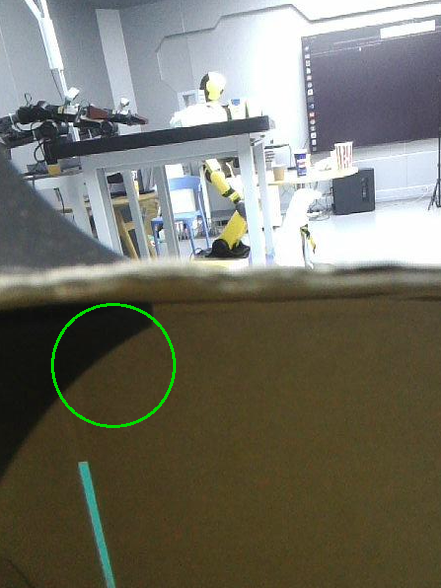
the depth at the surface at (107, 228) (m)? 1.70 m
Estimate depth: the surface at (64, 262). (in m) 0.08 m
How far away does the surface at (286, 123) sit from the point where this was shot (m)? 4.81 m
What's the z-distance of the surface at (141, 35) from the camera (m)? 4.70 m
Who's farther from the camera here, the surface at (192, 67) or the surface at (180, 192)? The surface at (192, 67)
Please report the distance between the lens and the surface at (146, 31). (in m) 4.69 m
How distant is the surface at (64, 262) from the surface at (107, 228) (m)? 1.68 m
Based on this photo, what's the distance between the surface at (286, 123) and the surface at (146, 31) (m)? 1.58 m
